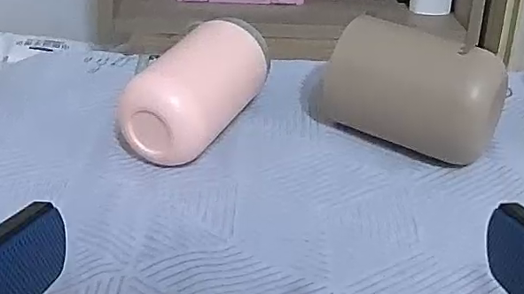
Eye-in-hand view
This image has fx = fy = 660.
- Reading the image from right to left, which do you come to first, the pink cup at (x=189, y=96) or the large taupe cup at (x=401, y=85)?
- the large taupe cup
- In a horizontally mirrored copy of this shot, the pink cup at (x=189, y=96) sits on which side of the large taupe cup at (x=401, y=85), left or right?
- right
